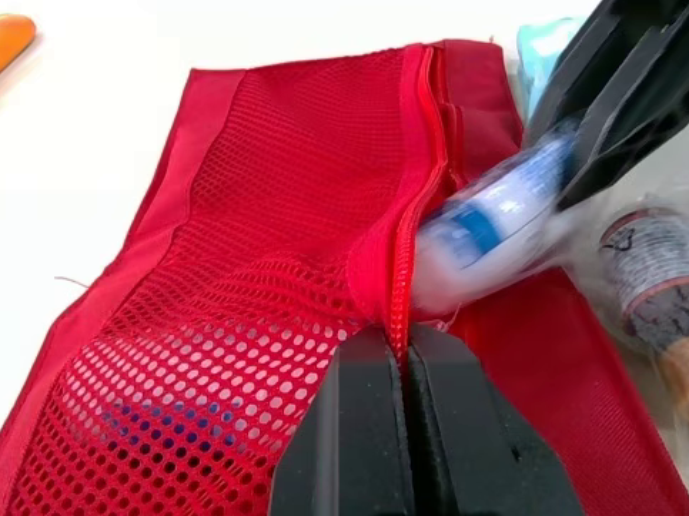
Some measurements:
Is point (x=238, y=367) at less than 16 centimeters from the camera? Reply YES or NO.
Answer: YES
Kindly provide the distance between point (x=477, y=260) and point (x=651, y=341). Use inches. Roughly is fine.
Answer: Roughly 2 inches.
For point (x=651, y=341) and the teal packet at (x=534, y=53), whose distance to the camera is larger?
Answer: The teal packet at (x=534, y=53) is further.
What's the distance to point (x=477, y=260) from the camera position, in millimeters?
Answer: Somewhere near 146 millimeters.
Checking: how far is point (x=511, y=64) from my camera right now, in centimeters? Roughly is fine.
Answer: 29 centimeters, roughly.
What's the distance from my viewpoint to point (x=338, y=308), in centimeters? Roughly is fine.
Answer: Maybe 12 centimeters.
